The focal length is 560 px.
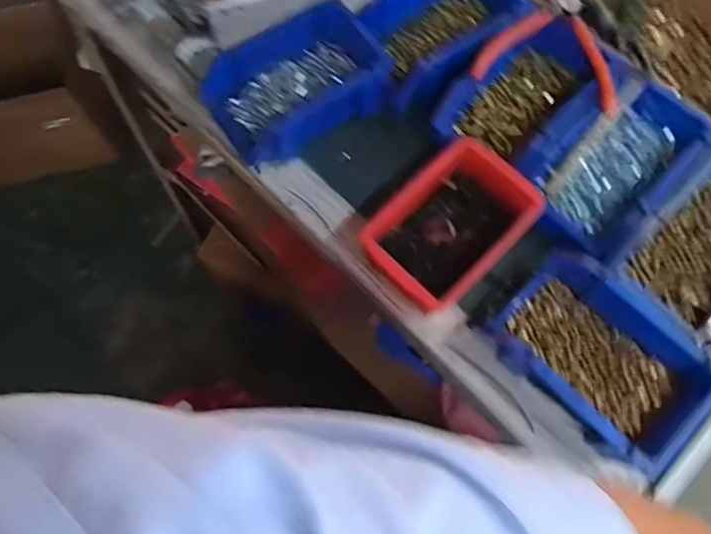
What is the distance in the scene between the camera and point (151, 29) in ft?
1.938

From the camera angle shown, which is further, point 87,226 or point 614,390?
point 87,226

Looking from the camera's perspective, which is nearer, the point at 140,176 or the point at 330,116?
the point at 330,116

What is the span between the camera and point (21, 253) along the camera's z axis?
1364mm

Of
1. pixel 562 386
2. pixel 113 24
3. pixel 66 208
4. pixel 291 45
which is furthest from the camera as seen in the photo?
pixel 66 208

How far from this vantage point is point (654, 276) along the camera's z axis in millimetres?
495

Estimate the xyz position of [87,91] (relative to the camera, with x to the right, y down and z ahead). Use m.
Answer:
(-0.568, -0.372, 1.169)

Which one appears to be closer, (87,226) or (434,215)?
(434,215)

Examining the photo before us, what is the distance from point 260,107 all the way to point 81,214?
999 millimetres

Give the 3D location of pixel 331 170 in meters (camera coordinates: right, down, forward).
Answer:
(-0.026, -0.106, 0.605)

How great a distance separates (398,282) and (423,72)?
0.206m

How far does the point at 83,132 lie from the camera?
1.271 metres

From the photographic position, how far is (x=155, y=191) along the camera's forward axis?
137.3 centimetres

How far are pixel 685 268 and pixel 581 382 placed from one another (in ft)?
0.501

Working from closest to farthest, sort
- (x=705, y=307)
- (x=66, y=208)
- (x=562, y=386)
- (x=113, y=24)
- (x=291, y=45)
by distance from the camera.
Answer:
(x=562, y=386)
(x=705, y=307)
(x=291, y=45)
(x=113, y=24)
(x=66, y=208)

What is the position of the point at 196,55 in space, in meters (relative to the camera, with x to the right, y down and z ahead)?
(-0.166, -0.221, 0.576)

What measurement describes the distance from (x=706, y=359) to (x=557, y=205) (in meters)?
0.177

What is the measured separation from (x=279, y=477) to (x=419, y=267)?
0.386 metres

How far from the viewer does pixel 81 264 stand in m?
1.371

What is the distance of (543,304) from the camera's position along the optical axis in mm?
479

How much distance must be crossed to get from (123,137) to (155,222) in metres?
0.214

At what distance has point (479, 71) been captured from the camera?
50.2 centimetres

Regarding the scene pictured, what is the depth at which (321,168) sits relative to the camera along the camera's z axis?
0.603 meters
